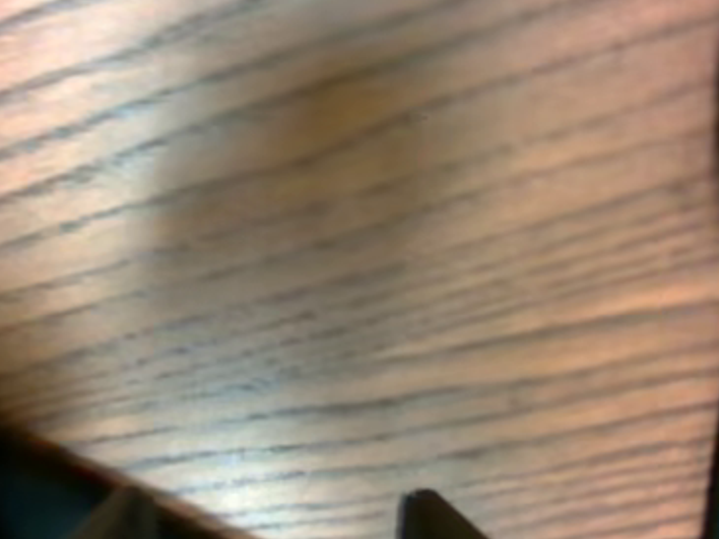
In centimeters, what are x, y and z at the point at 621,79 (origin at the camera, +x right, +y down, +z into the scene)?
(5.0, -3.6, 13.1)

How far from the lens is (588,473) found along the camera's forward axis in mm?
162

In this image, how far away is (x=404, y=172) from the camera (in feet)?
0.432

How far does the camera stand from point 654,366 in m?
0.154

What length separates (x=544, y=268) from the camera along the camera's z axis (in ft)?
0.467

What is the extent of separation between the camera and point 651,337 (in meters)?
0.151

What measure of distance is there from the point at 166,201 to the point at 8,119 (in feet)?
0.113

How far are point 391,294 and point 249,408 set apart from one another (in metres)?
0.042

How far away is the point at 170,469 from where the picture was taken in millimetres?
148

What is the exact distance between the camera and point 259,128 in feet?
0.410

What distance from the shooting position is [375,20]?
121 millimetres

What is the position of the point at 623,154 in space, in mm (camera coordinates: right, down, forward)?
(52, -23, 136)

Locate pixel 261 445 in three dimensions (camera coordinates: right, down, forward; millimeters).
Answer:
(-24, 42, 149)

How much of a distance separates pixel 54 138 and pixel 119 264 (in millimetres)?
28

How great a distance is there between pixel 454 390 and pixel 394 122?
62mm

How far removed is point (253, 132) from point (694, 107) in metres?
0.086

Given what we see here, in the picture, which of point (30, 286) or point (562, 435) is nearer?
point (30, 286)

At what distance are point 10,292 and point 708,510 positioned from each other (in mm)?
176

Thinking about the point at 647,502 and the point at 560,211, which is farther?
the point at 647,502

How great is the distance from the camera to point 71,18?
0.373 ft

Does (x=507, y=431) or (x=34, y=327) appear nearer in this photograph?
(x=34, y=327)
